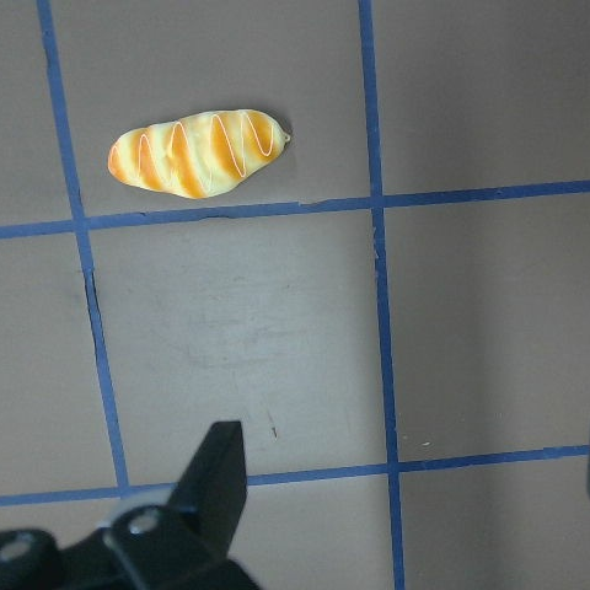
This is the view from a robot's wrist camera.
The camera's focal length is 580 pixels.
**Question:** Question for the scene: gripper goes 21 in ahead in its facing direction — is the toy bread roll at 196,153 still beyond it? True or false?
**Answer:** false

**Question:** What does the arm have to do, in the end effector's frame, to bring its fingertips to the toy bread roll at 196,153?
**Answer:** 5.9 in to the left, then 3.3 in up, then 11.1 in forward

